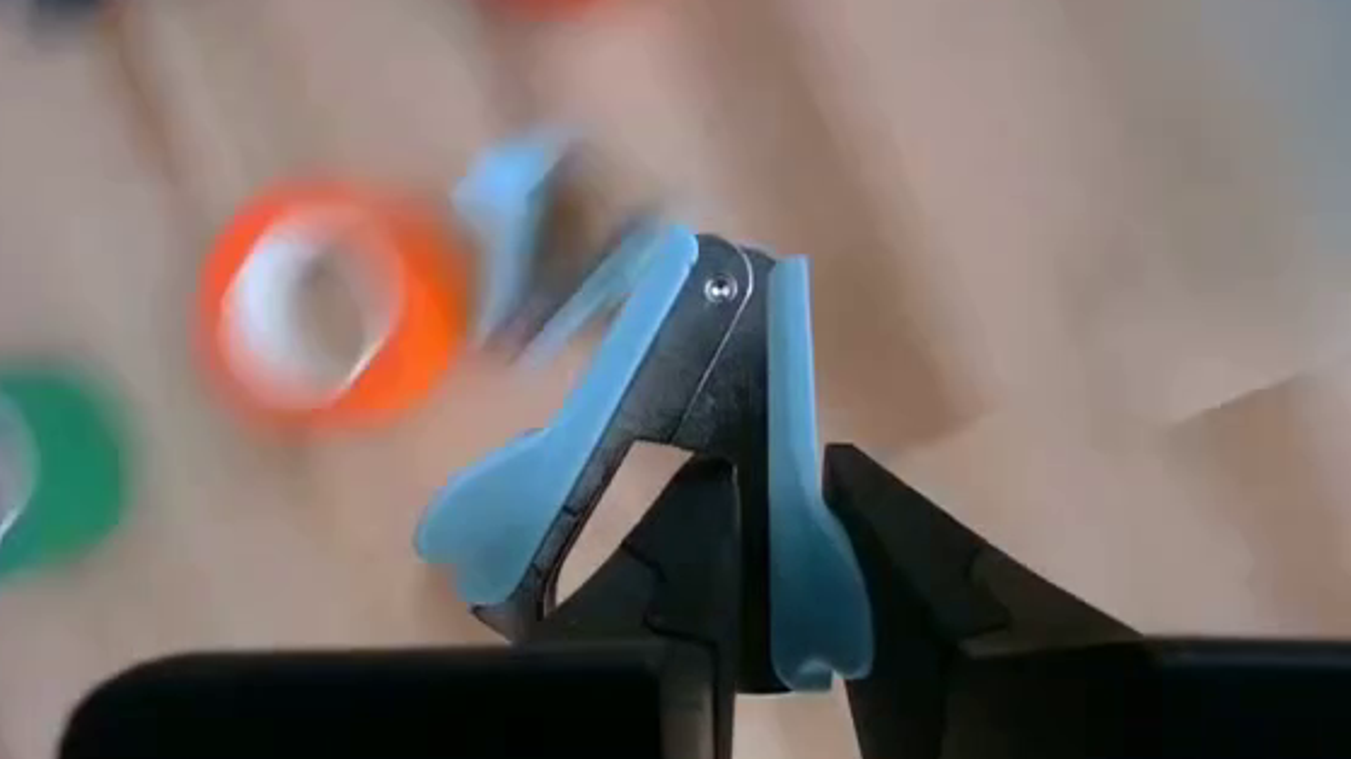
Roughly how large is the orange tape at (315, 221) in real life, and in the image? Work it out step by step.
True span ≈ 6.7 cm
Edges: (199, 303), (467, 303)
Span in pixels = 467 - 199 = 268 px
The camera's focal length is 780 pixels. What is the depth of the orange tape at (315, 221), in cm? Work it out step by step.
Distance = focal length * true span / span in pixels = 780 * 6.7 / 268 = 19.5 cm
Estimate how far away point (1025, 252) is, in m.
0.202
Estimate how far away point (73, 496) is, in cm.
21.5
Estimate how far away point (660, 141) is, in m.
0.211
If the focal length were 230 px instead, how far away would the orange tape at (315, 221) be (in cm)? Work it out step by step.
Distance = focal length * true span / span in pixels = 230 * 6.7 / 268 = 5.8 cm
